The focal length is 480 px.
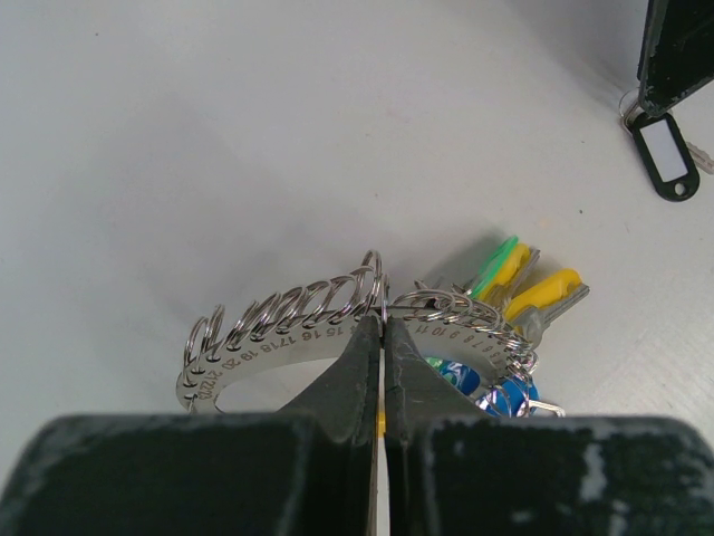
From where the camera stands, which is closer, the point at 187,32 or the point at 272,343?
the point at 272,343

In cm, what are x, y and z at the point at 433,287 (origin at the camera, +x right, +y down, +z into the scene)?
(3.7, 1.0, 23.3)

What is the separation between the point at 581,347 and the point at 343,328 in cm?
13.4

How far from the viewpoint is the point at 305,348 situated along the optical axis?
15.2cm

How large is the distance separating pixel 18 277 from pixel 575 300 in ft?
0.92

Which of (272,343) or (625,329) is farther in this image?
(625,329)

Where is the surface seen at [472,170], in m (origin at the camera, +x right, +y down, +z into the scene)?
(0.059, -0.049, 0.241)

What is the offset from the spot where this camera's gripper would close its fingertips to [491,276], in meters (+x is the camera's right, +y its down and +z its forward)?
(0.054, -0.015, 0.071)

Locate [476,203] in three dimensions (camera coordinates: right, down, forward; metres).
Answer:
(0.060, -0.032, 0.238)

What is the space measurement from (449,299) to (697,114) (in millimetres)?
179

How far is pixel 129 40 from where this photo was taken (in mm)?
274

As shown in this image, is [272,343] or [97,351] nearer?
[272,343]

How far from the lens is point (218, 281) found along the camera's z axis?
246 mm

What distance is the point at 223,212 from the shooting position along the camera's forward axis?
25.2 centimetres

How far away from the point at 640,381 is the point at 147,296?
244mm

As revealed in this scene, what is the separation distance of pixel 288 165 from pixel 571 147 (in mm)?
145

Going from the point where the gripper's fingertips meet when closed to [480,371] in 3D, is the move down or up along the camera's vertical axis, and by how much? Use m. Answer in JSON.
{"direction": "down", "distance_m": 0.023}

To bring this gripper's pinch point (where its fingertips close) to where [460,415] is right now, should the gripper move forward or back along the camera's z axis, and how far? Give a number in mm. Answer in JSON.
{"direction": "back", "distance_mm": 75}

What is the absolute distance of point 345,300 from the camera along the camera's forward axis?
0.15m

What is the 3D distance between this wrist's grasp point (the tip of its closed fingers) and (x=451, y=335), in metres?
0.03

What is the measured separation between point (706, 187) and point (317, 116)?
0.655 feet

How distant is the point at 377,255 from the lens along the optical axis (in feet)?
0.76

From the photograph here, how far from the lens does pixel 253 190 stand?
252 mm

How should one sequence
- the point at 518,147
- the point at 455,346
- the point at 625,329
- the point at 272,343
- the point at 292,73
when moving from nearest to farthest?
the point at 272,343 → the point at 455,346 → the point at 625,329 → the point at 518,147 → the point at 292,73

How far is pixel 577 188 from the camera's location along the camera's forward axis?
0.23m

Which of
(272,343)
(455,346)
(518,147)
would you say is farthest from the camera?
(518,147)

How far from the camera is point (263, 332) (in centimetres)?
14.3
